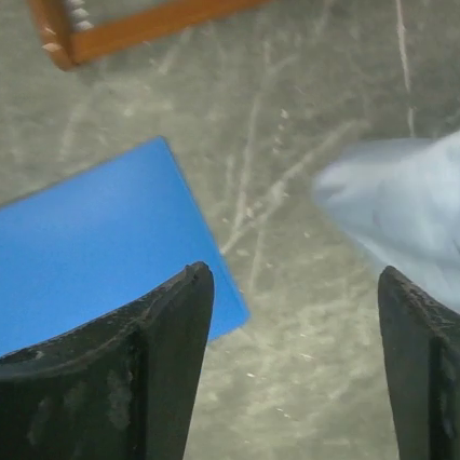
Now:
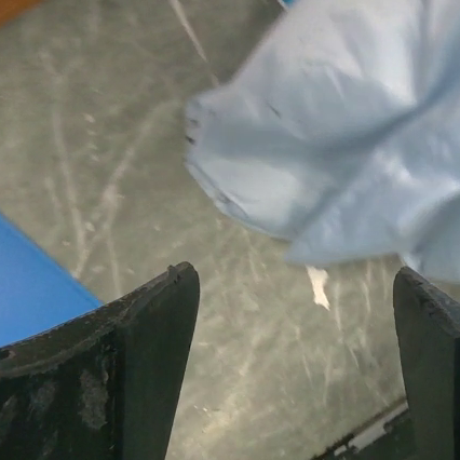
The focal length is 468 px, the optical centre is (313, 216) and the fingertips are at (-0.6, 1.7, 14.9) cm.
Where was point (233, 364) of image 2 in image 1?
[326, 386]
